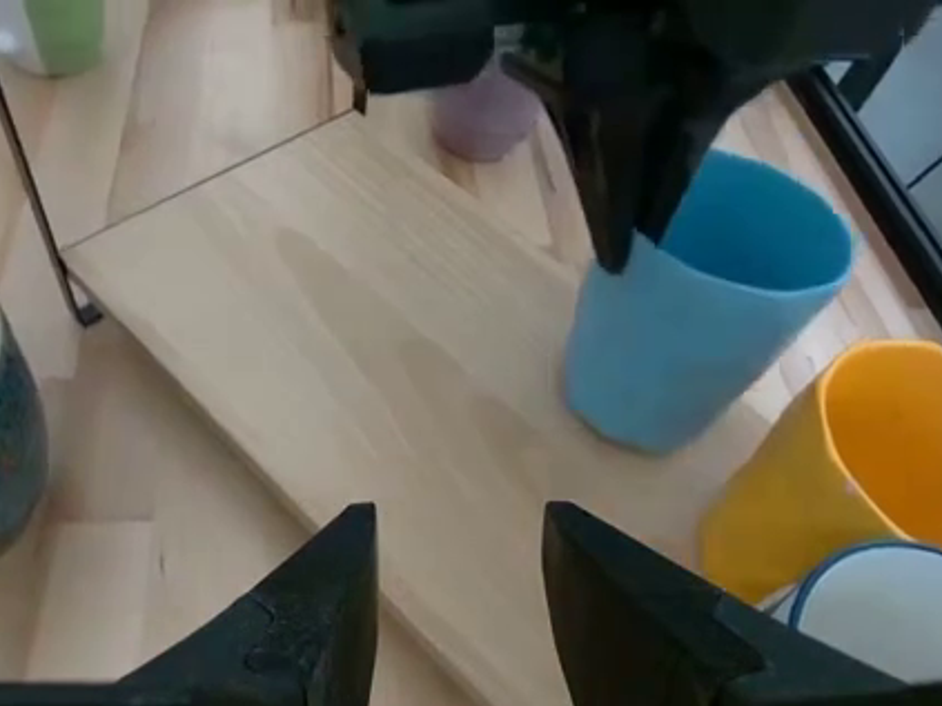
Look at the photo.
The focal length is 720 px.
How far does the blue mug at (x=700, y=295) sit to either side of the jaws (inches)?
Right 3.6 inches.
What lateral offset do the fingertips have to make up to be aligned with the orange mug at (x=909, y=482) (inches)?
Right 7.1 inches.
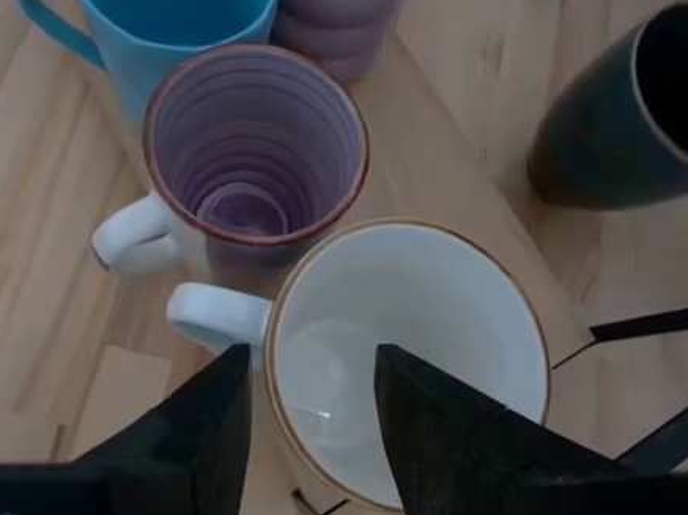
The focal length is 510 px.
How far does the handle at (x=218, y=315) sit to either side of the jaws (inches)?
Left 1.2 inches.
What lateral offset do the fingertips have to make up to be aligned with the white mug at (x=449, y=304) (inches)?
Right 2.2 inches.
